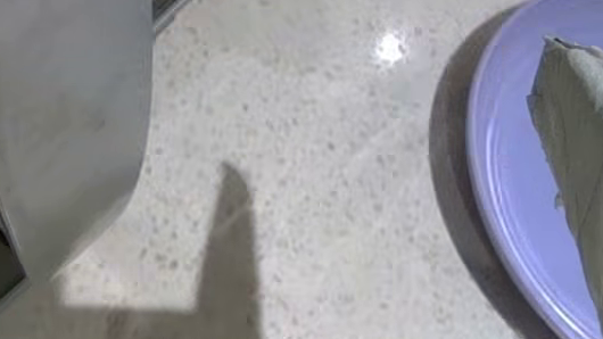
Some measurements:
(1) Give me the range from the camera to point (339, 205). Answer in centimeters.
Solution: Somewhere near 30.8 centimeters.
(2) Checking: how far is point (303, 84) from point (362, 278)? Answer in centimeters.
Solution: About 8.9 centimeters.
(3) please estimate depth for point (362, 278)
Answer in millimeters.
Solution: Point (362, 278) sits about 297 millimeters away.
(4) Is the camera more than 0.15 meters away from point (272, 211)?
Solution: Yep.
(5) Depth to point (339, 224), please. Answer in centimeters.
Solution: Roughly 30.5 centimeters.
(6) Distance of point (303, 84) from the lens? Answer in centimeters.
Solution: Roughly 32.9 centimeters from the viewpoint.
